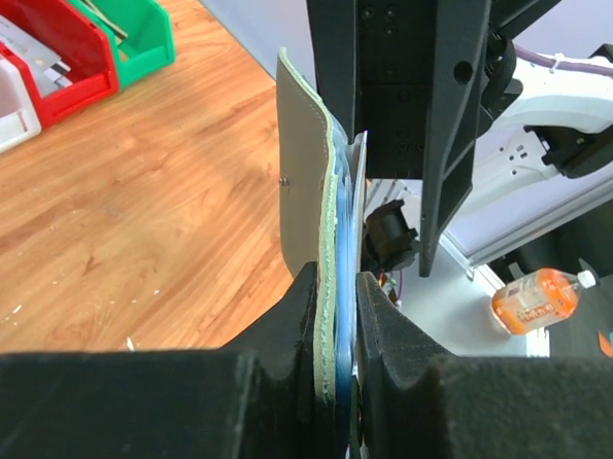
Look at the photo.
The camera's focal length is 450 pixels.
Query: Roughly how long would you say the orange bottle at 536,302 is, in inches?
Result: 8.1
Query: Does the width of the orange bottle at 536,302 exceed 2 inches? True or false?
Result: True
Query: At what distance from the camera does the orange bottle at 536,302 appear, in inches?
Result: 34.5
